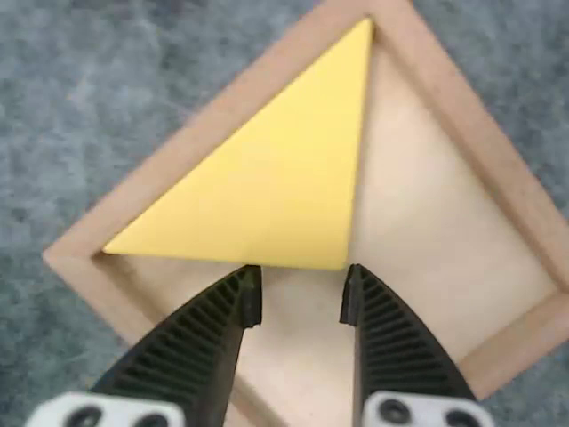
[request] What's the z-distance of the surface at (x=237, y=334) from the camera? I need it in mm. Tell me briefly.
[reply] It's roughly 110 millimetres from the lens.
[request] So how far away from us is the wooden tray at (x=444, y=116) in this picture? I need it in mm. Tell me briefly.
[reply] Approximately 132 millimetres.
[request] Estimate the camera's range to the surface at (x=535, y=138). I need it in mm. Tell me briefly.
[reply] About 139 millimetres.
